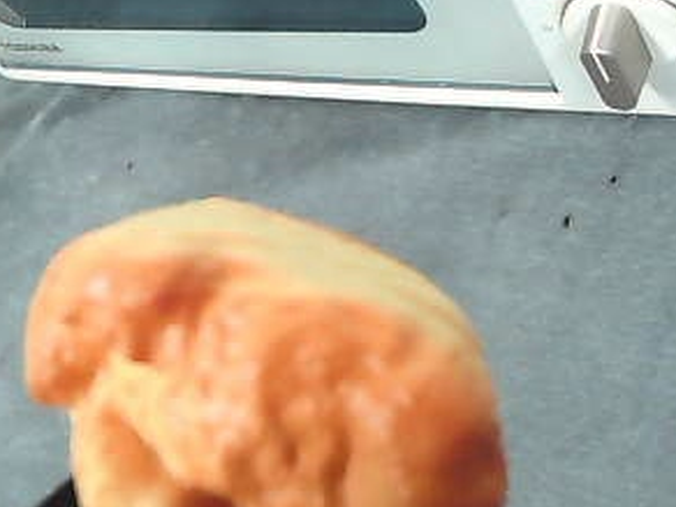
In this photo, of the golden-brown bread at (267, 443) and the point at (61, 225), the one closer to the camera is the golden-brown bread at (267, 443).
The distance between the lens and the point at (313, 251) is 102 millimeters.
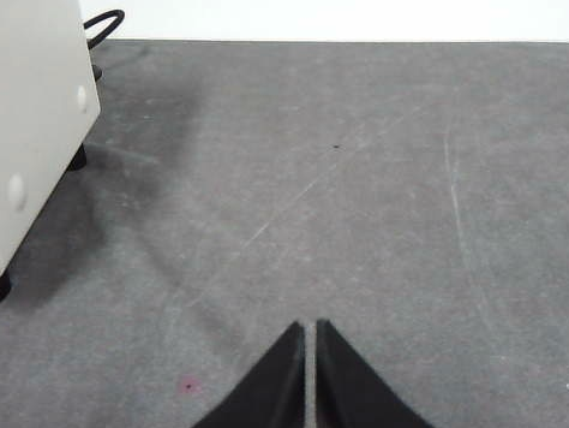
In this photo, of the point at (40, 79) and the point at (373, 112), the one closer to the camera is the point at (40, 79).
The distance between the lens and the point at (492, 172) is 417 millimeters.
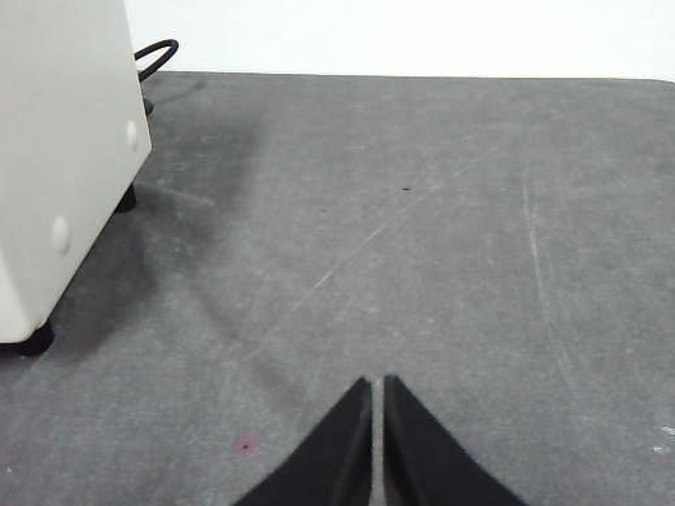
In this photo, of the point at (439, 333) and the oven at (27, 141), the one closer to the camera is the oven at (27, 141).
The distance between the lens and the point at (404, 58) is 679 millimeters.
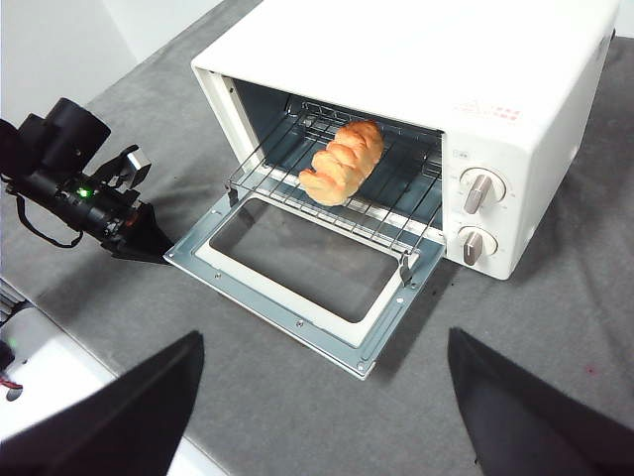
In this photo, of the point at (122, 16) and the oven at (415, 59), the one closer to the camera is the oven at (415, 59).
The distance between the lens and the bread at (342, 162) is 451 millimeters.
